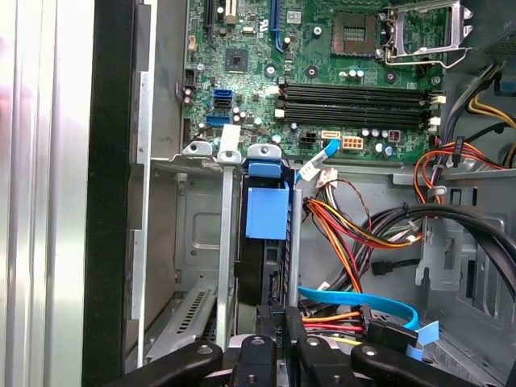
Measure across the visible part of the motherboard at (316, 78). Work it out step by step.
True size ≈ 24.4 cm
Endpoints: (185, 73), (440, 83)
Apparent size = √((440 − 185)² + (83 − 73)²) = 255 px
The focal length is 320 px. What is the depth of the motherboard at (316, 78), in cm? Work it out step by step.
Depth = focal length × true size / apparent size = 320 × 24.4 / 255 = 30.6 cm
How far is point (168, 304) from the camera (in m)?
0.286
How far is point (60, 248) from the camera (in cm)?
32.5
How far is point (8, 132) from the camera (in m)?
0.320
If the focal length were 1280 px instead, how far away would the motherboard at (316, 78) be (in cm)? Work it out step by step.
Depth = focal length × true size / apparent size = 1280 × 24.4 / 255 = 122.5 cm
